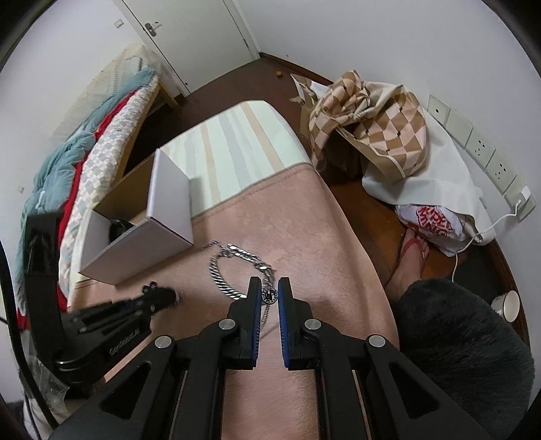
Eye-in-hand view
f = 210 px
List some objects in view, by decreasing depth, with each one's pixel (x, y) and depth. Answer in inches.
1. brown checkered bag: [385, 123]; 19.3 in
2. bed: [256, 189]; 9.2 in
3. white cardboard box: [154, 196]; 7.3 in

